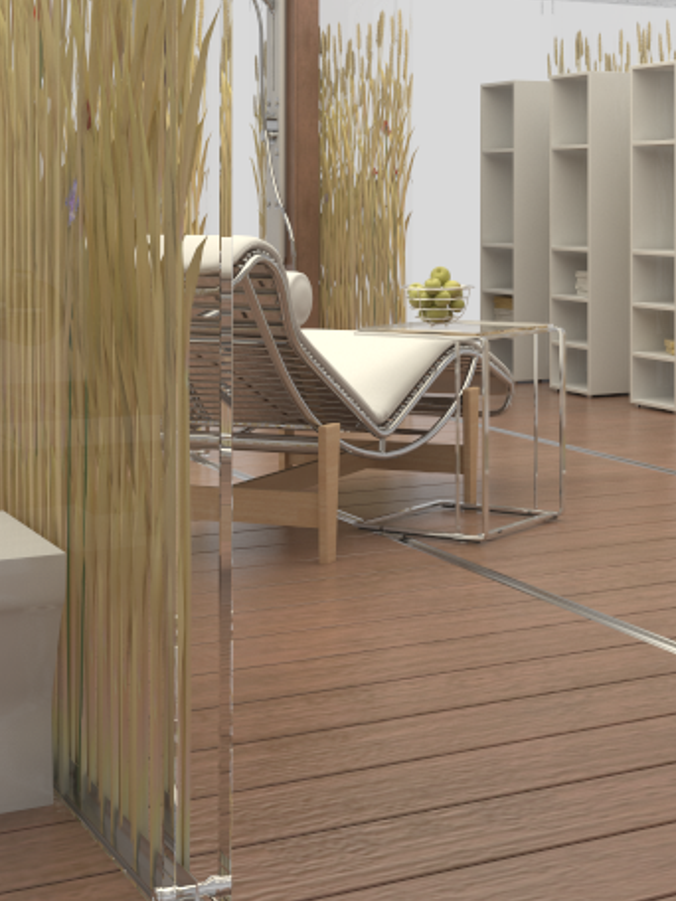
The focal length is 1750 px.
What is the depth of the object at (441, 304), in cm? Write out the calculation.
Endpoints: (407, 293), (468, 293)
Physical span ≈ 16.8 cm
Span in the image = 468 - 407 = 61 px
Depth = focal length × physical span / span in the image = 1750 × 16.8 / 61 = 482.0 cm
